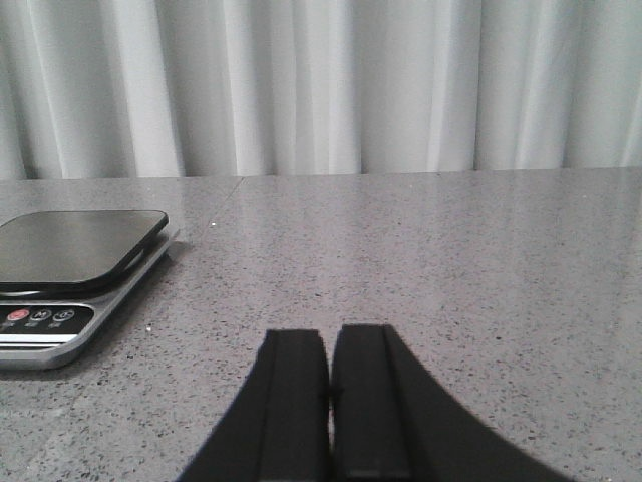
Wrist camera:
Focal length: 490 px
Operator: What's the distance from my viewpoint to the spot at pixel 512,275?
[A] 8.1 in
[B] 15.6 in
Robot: B
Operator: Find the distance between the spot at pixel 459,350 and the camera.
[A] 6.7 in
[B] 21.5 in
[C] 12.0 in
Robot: C
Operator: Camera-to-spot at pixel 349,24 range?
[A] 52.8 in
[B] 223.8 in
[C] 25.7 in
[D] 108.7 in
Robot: C
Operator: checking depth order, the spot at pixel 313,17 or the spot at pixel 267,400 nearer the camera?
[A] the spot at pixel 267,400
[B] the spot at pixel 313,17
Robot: A
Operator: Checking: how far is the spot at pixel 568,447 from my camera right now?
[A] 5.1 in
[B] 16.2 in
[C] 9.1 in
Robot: C
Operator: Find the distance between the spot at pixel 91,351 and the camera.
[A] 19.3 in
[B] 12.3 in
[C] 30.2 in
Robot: B
